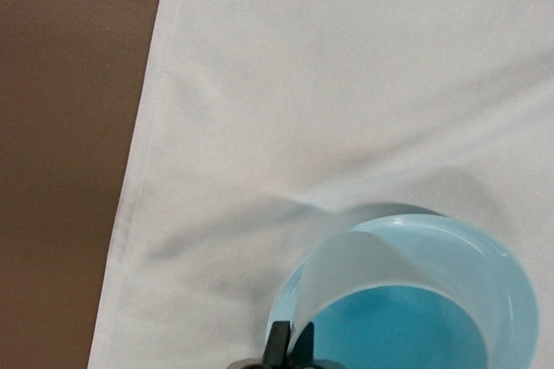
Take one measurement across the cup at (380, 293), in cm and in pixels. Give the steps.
True size ≈ 17.7 cm
Endpoints: (298, 266), (534, 344)
Apparent size = √((534 - 298)² + (344 - 266)²) = 249 px
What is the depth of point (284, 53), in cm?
22.3
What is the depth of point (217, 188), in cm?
24.3
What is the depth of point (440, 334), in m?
0.20
